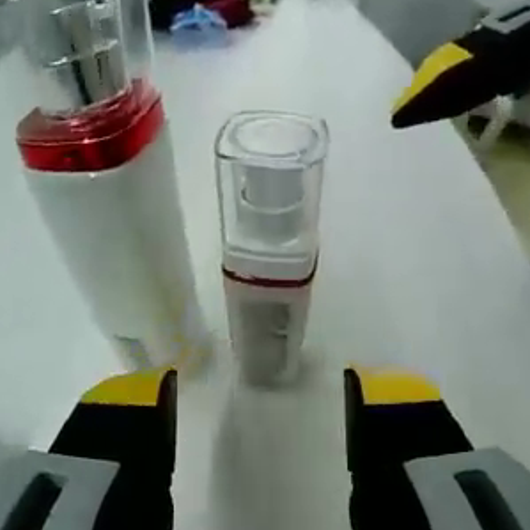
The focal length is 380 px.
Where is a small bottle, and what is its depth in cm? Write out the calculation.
Pixel: (270, 250)
Edges: (222, 249), (318, 249)
Size in pixels = 318 − 222 = 96 px
Real size ≈ 2.7 cm
Distance from the camera = focal length × real size ÷ size in pixels = 380 × 2.7 ÷ 96 = 10.7 cm
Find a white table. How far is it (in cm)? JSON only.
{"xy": [426, 236], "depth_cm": 23.9}
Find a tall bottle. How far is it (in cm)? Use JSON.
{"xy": [103, 174], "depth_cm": 9.0}
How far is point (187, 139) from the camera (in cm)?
35.4
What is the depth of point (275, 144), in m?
0.093
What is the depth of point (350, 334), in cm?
18.5
